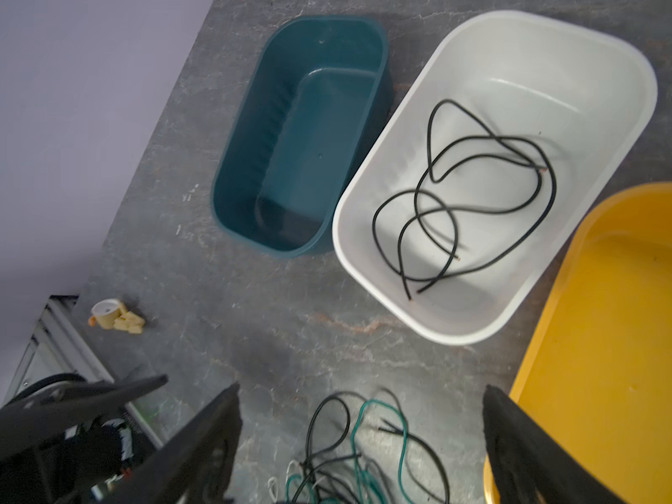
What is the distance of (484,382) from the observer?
0.800 ft

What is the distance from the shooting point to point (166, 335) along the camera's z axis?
0.43 meters

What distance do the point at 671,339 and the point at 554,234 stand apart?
11.7 cm

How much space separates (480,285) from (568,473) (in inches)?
8.29

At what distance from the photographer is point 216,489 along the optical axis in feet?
0.28

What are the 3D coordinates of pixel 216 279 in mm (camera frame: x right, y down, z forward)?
(-161, 34, 406)

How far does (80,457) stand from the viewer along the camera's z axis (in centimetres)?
36.7

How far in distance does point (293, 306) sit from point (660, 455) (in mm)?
331

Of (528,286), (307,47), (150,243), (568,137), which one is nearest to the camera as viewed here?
(528,286)

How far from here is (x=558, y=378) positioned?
0.22 meters

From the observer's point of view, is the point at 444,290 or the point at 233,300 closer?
the point at 444,290

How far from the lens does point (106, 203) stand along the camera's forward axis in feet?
1.87

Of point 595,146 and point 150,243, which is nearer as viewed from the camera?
point 595,146

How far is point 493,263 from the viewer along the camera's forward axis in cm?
24.0

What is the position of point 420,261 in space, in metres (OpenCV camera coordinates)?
(0.087, 0.008, 0.279)

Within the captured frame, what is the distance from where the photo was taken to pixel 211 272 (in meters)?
0.41

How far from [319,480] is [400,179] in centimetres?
30.4
